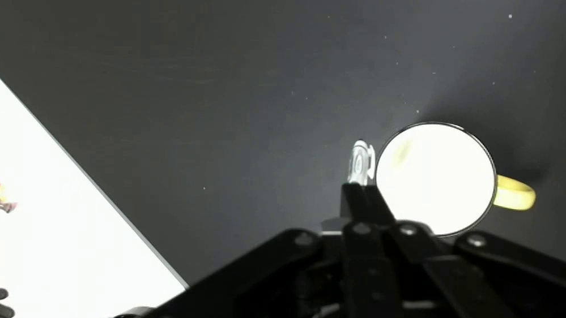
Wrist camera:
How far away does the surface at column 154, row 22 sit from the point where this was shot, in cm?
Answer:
about 54.2 centimeters
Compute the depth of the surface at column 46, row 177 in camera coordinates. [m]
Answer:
about 0.674 meters
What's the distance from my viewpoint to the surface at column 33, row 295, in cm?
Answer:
about 73.4 centimeters
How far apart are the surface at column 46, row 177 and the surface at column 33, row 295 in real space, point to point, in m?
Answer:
about 0.225 meters
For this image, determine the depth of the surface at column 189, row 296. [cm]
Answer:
about 9.6 centimeters
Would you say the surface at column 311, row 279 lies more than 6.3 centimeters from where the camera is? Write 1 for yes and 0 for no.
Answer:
1
